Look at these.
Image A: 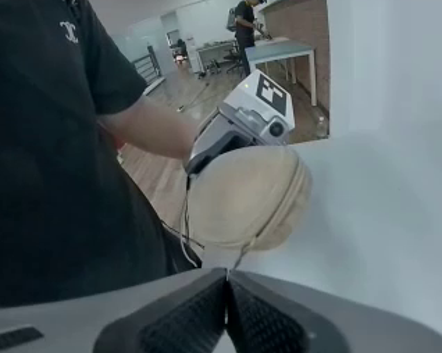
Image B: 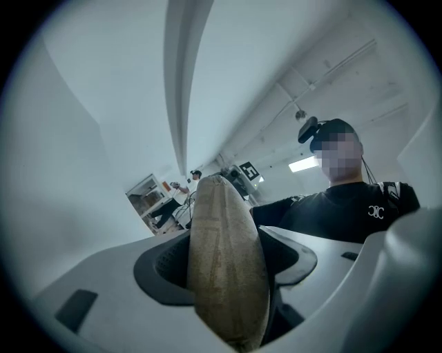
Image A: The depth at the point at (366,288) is 29 centimeters.
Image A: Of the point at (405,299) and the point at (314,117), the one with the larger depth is the point at (314,117).
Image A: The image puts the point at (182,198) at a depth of 198 centimeters.
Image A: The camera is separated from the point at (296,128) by 215 centimeters.
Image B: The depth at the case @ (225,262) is 7 centimeters.
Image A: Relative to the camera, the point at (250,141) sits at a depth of 24 centimeters.
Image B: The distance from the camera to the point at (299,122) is 136 centimeters.
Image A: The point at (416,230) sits 33 centimeters from the camera.
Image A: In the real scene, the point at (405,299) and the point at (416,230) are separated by 16 centimeters, point to point.
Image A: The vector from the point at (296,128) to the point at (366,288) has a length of 207 centimeters.
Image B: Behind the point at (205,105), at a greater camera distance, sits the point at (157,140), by 19 centimeters.
